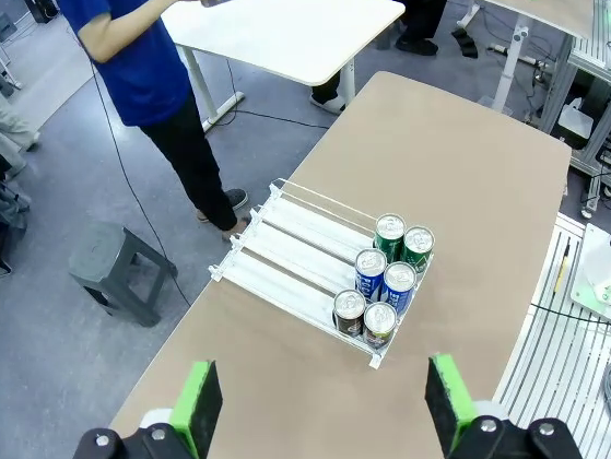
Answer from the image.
<question>the surface at (x=271, y=298) vs the surface at (x=207, y=208), which is further away</question>
<answer>the surface at (x=207, y=208)</answer>
<question>Give me the range from the camera to the dispenser at (x=289, y=243). A rough figure will do.</question>
<answer>81 cm</answer>
<question>The surface at (x=271, y=298) and the surface at (x=560, y=1): distance? A rough figure will do.</question>
<answer>170 cm</answer>
<question>Which sits in front relative to the camera, the surface at (x=560, y=1) or the surface at (x=351, y=398)?</question>
<answer>the surface at (x=351, y=398)</answer>
<question>If I'm looking through this camera, how far away is the surface at (x=250, y=228)? A rough figure will do.</question>
<answer>84 cm</answer>
<question>Taking the surface at (x=194, y=319) as the closer one, how much farther is the surface at (x=257, y=161)? A rough figure will do.</question>
<answer>141 cm</answer>
